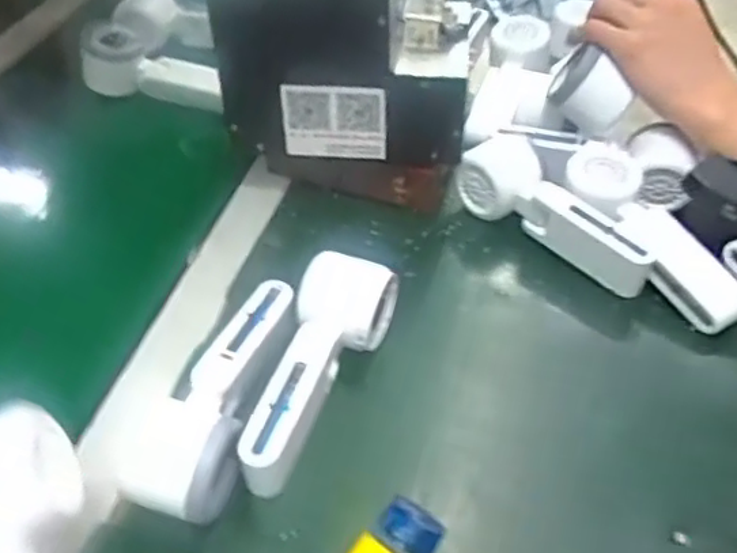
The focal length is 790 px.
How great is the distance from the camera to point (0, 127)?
111.7 cm

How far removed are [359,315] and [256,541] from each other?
0.15 m

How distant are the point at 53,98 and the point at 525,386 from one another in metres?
0.89

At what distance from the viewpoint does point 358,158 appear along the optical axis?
0.60m

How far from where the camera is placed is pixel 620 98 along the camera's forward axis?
60.0 cm

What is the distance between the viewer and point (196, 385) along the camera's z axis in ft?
1.49

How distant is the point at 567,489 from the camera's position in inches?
17.88

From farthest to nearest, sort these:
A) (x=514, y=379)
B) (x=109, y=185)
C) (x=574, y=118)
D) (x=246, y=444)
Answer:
(x=109, y=185) > (x=574, y=118) > (x=514, y=379) > (x=246, y=444)

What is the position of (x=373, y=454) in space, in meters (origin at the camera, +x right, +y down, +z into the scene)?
(0.003, 0.105, 0.465)

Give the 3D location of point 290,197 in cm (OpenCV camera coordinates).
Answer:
(-6.3, -6.3, 63.3)

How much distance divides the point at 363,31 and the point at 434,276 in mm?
180

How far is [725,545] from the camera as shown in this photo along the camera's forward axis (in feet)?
1.41

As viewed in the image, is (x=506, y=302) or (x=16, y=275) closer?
(x=506, y=302)

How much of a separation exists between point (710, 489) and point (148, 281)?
113.1 centimetres

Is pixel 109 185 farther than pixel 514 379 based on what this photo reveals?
Yes

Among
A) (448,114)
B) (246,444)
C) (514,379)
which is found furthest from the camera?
(448,114)

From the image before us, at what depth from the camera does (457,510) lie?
451 millimetres

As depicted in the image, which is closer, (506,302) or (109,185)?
(506,302)

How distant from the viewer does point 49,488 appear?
357 mm

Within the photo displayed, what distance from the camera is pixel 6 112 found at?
1.10 metres

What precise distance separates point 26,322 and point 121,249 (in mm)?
223

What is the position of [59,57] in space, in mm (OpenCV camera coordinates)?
(-451, -319, 1147)

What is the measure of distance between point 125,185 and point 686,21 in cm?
93.9
